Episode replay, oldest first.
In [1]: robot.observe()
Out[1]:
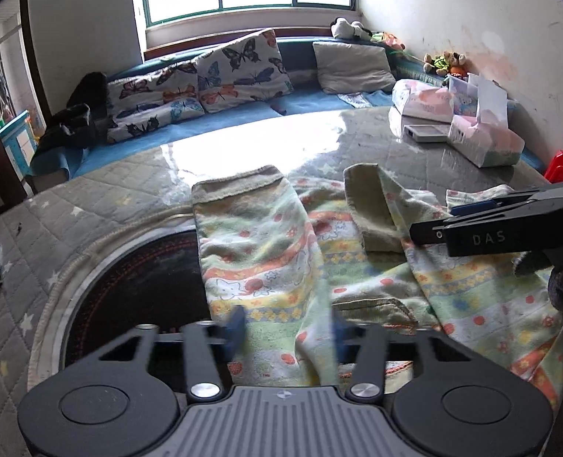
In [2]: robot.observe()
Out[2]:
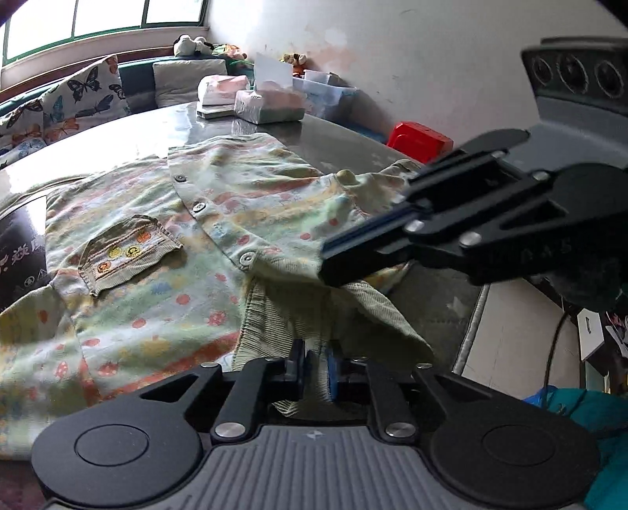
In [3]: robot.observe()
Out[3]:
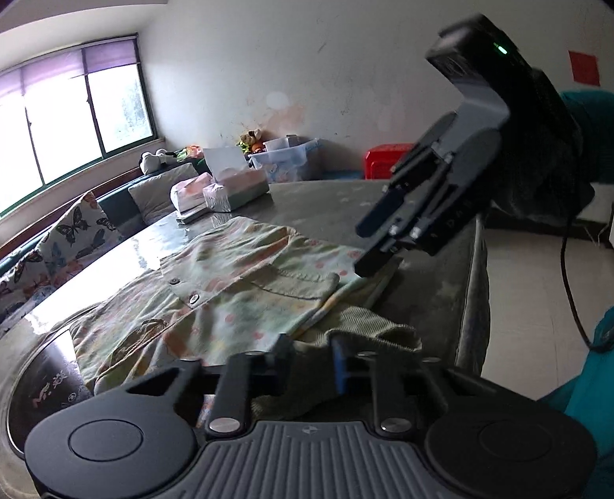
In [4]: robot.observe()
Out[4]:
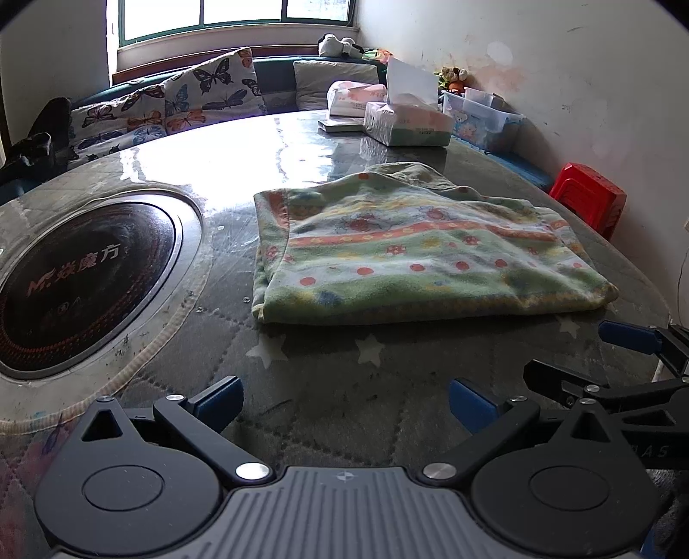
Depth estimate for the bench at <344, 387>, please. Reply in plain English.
Looks like 168 millimeters.
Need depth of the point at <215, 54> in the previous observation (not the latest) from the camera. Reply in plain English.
Depth: 1988 millimeters.
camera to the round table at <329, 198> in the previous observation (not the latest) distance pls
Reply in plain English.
Estimated at 524 millimeters.
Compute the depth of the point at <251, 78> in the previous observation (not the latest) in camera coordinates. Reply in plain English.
1972 millimeters or so.
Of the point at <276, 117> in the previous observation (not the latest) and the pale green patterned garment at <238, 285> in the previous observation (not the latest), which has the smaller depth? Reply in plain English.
Going with the pale green patterned garment at <238, 285> in the previous observation (not the latest).
